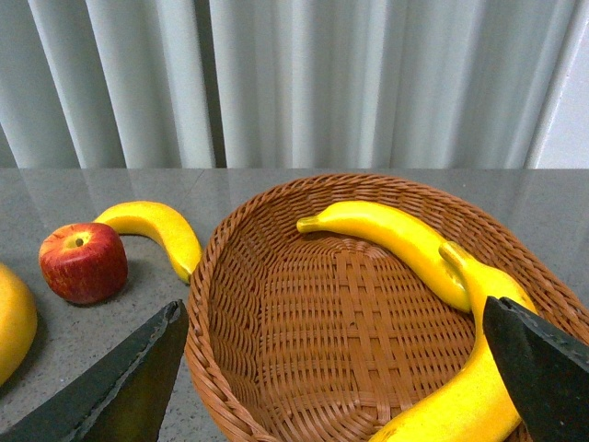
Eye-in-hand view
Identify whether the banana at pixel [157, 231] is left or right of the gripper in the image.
left
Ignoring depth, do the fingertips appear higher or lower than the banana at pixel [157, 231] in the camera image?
lower
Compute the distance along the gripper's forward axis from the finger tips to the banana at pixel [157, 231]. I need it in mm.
about 258 mm
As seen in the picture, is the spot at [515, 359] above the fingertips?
no
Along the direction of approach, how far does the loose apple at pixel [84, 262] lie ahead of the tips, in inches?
about 6.8 in
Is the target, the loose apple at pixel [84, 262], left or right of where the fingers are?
left
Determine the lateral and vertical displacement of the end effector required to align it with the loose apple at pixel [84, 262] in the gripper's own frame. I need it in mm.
left: 187 mm and down: 112 mm
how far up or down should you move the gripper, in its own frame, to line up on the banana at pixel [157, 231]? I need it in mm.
down: 131 mm
